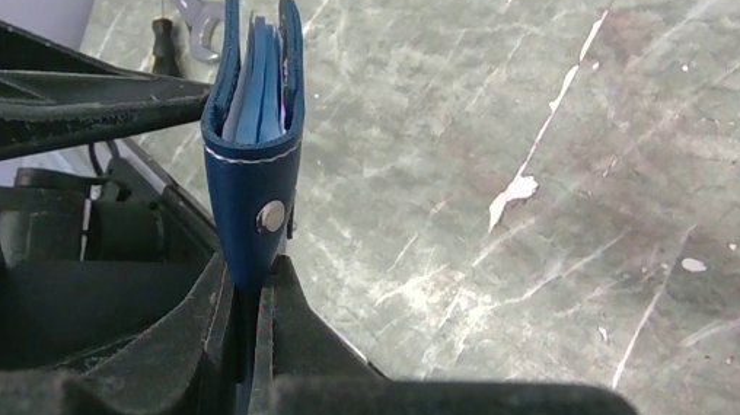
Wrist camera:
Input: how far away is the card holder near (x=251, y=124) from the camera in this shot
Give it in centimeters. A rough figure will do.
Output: 11
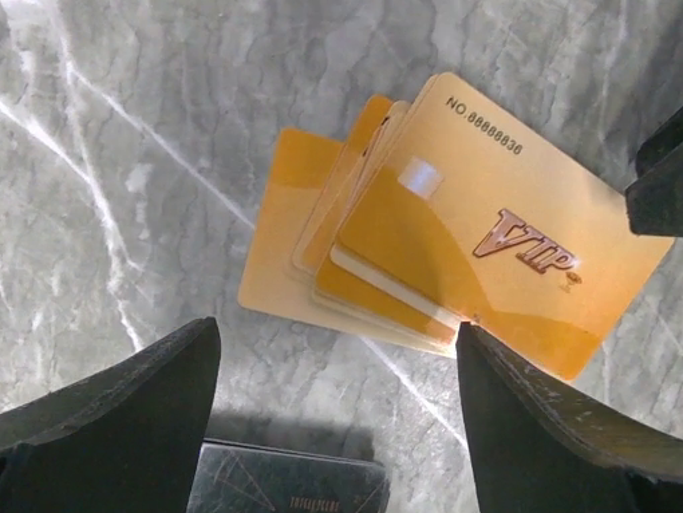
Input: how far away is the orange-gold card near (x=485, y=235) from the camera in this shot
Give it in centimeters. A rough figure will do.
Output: 16
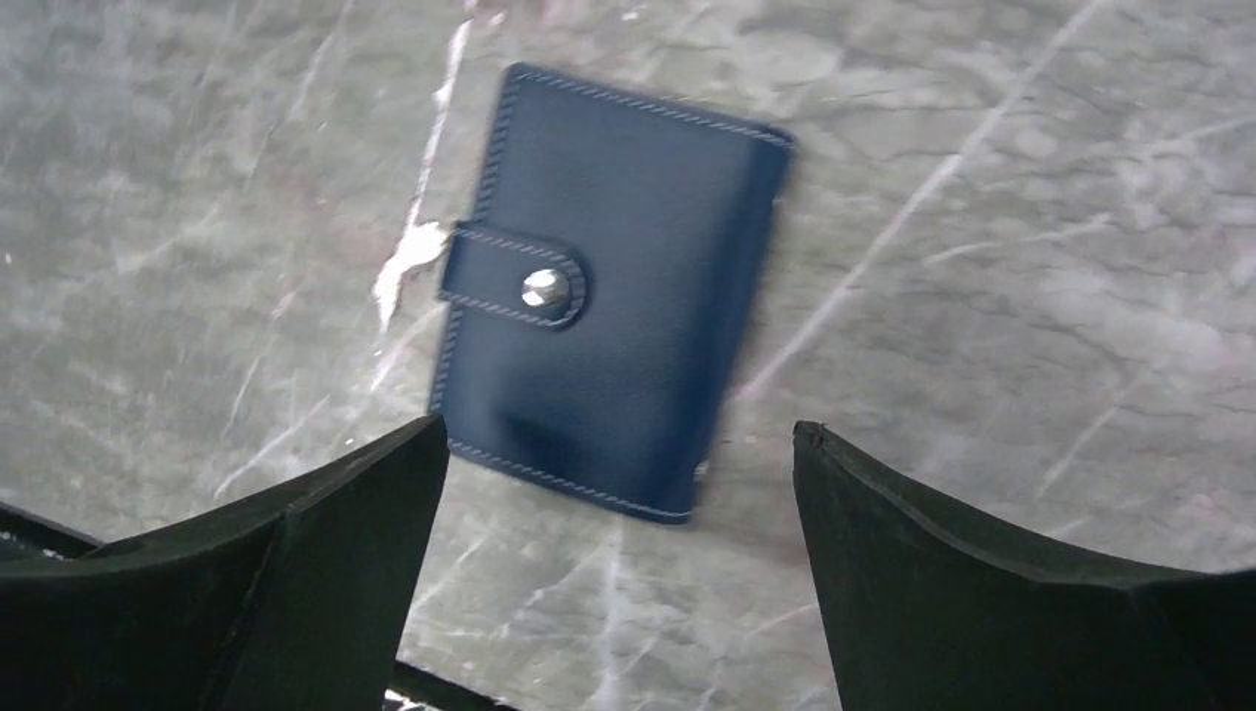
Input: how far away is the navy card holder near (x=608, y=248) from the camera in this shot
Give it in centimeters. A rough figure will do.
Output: 17
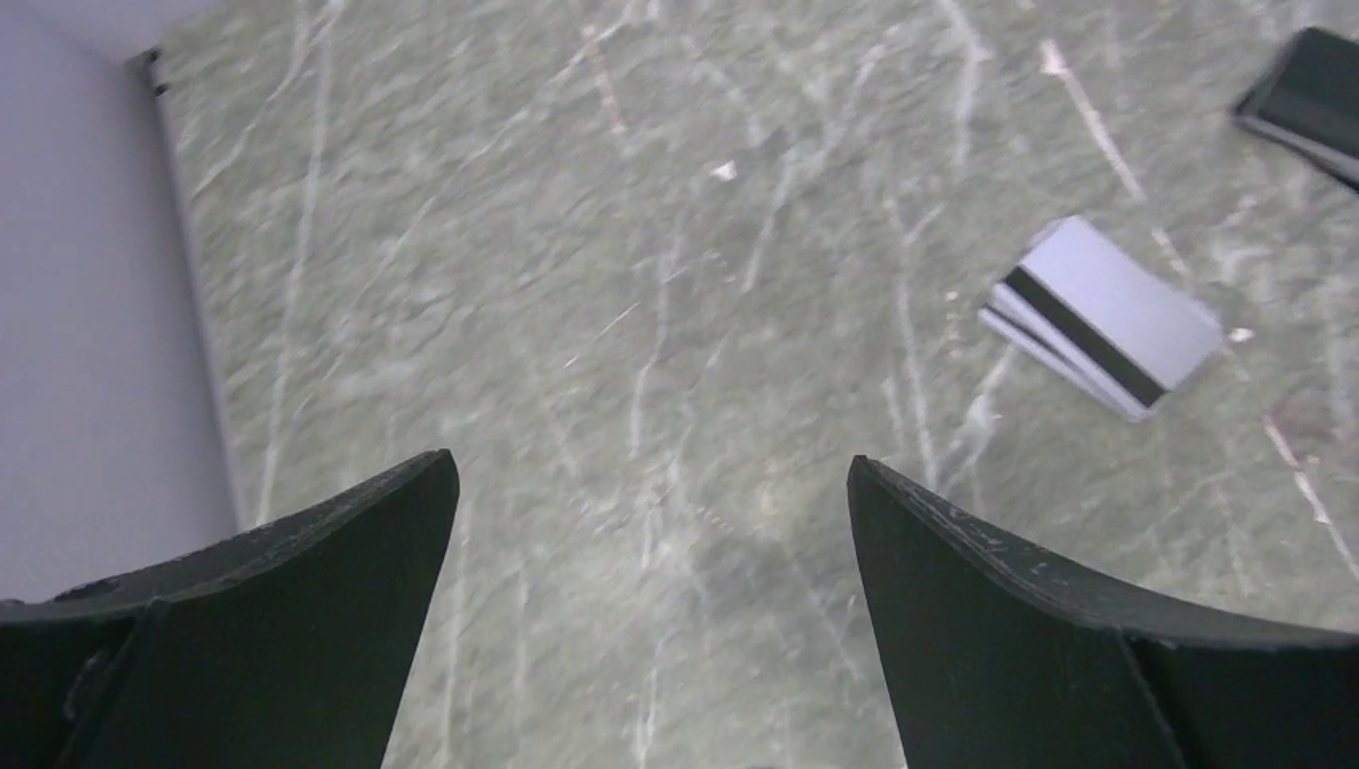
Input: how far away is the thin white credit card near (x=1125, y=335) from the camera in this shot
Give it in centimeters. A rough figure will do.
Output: 31
